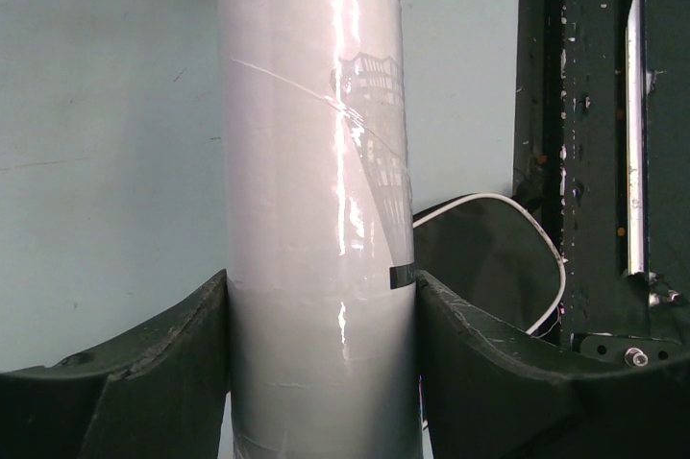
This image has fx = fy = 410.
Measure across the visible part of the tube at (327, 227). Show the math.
True size ≈ 5.3 cm
Opposite edges: (228, 231), (410, 225)
Size in pixels = sqrt((410 - 228)^2 + (231 - 225)^2) = 182 px
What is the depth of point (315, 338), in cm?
10.7
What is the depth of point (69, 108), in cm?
35.3
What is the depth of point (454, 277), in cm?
28.1
